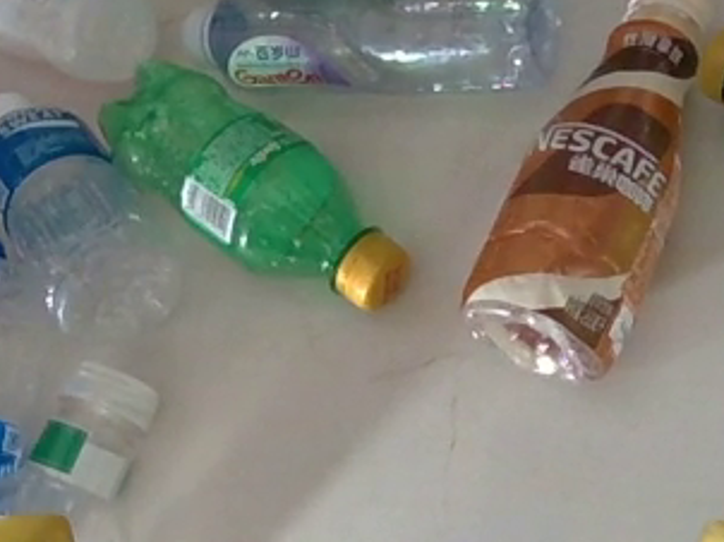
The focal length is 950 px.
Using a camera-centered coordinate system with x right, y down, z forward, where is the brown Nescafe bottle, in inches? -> (2.3, 0.8, 12.1)
